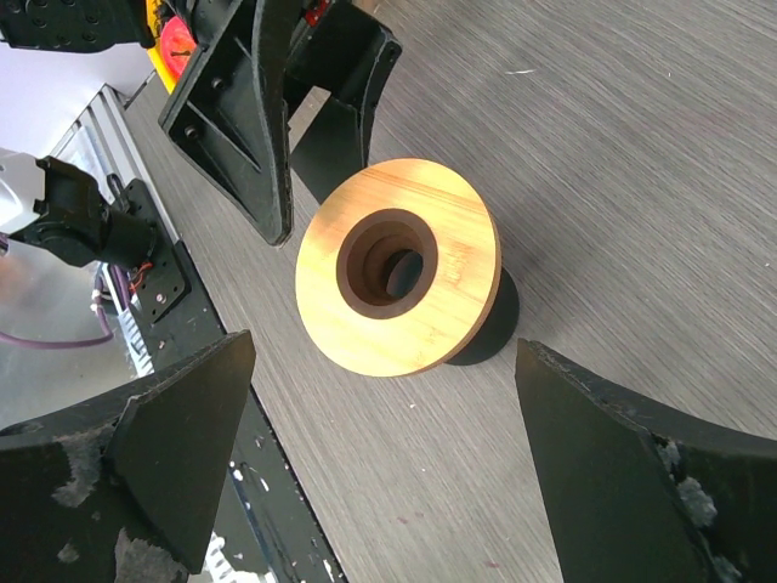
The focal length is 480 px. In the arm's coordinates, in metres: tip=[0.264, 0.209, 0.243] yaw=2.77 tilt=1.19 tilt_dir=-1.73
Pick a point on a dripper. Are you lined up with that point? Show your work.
Dripper: at (455, 260)
Spot straight below the gripper: (525, 390)
Offset right in the image ≈ -0.003 m
Offset up in the image ≈ 0.055 m
Image right, in the arm's axes = (cos(yaw), sin(yaw)) = (cos(2.77), sin(2.77)) = (-0.932, 0.363)
Image up, in the arm's axes = (-sin(yaw), cos(yaw)) = (-0.363, -0.932)
Move = offset right × image right + offset up × image up = -0.003 × (-0.932, 0.363) + 0.055 × (-0.363, -0.932) = (-0.017, -0.052) m
Target = tip + move = (0.264, 0.209) + (-0.017, -0.052) = (0.247, 0.157) m
Distance to move = √((-0.017)² + (-0.052)²) = 0.055 m
Lined up (within 0.02 m)? 0.055 ≥ 0.02, so no
